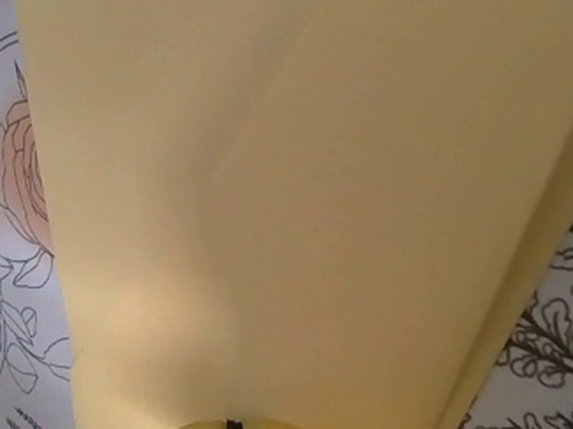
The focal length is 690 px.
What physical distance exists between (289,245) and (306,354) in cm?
1.3

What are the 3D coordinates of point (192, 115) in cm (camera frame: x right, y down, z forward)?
(-1.1, -1.2, 8.1)

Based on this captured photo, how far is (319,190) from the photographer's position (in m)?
0.074

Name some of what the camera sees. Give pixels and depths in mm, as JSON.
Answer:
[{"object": "yellow paper", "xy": [368, 174], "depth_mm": 70}]

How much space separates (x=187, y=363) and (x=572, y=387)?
0.160ft

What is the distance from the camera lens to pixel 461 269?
0.068 meters

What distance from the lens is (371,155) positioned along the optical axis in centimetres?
6.9

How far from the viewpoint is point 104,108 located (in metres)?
0.089

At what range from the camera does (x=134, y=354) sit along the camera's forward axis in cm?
10.0

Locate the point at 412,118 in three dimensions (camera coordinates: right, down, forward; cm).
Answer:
(1.2, -0.9, 6.6)

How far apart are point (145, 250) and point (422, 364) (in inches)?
1.57

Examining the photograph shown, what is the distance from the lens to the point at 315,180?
0.242ft

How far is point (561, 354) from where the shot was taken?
0.066m

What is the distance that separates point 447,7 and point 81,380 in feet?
0.269

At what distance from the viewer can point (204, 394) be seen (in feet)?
0.308

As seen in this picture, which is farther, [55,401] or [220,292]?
[55,401]

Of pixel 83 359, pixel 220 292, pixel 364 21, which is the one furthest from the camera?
pixel 83 359

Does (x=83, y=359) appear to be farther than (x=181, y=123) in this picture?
Yes
